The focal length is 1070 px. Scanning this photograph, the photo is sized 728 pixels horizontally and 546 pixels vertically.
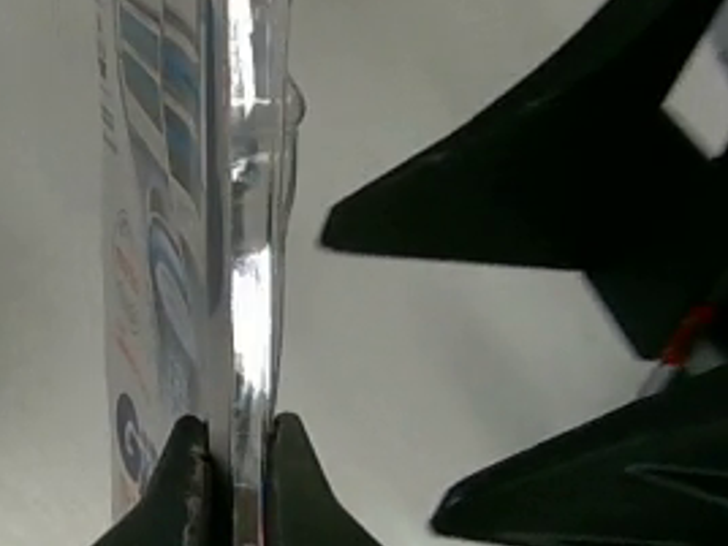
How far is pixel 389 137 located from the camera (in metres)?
0.485

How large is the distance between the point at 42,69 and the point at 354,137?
0.147 metres

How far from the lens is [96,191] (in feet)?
1.262

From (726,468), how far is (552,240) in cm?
10.3

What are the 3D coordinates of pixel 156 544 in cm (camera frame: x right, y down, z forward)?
(-1.9, 2.5, 9.6)

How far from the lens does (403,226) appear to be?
27.6cm

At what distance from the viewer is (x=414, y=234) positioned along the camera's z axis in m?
0.279

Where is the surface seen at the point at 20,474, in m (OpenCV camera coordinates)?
(-0.119, 0.069, 0.356)

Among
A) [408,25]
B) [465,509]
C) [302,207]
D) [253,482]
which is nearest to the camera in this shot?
[253,482]

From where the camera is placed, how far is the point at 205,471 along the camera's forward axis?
4.75 inches

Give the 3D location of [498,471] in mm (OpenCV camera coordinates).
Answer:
(25, 37, 201)

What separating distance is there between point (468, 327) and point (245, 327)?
39.2 centimetres

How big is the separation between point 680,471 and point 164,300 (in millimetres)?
108

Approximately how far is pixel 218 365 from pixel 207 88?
0.033 metres

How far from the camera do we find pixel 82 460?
37.2cm

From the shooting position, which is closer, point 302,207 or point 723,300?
point 723,300

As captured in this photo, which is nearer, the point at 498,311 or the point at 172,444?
the point at 172,444

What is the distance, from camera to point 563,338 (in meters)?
0.553

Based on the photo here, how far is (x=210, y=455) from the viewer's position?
128mm

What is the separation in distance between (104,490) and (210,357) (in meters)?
0.268

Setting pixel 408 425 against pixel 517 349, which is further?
pixel 517 349

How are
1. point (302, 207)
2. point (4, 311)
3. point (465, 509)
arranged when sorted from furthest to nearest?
point (302, 207) > point (4, 311) > point (465, 509)

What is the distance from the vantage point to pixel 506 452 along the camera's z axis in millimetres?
519
